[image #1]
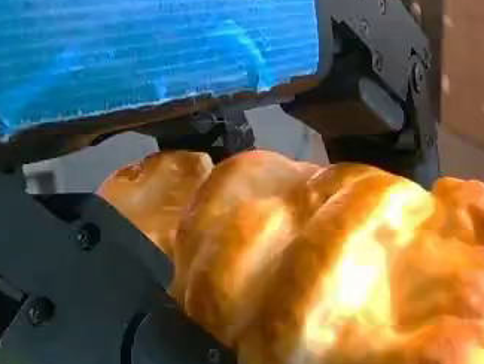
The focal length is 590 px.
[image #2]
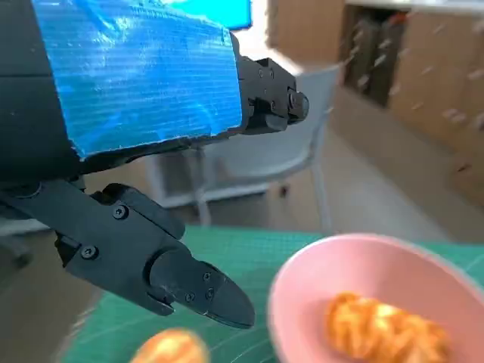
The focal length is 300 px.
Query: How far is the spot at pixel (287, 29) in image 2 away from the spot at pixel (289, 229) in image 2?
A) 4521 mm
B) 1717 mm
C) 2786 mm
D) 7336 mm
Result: C
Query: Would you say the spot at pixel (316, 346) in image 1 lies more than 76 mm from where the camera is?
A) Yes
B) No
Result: A
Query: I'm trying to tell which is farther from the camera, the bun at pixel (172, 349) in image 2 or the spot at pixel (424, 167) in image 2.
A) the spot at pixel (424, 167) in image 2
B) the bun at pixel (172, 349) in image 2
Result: A
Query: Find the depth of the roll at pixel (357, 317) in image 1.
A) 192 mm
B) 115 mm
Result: B
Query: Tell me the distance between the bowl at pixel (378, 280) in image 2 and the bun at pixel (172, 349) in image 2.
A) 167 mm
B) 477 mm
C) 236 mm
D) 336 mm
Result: C
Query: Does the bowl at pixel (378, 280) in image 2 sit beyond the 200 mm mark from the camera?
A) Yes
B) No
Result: A
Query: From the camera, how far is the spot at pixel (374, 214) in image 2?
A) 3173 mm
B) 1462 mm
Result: B
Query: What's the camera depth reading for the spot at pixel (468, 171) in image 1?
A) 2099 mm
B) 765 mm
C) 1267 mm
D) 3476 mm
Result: A
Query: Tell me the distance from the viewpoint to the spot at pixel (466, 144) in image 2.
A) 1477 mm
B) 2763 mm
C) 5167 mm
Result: A
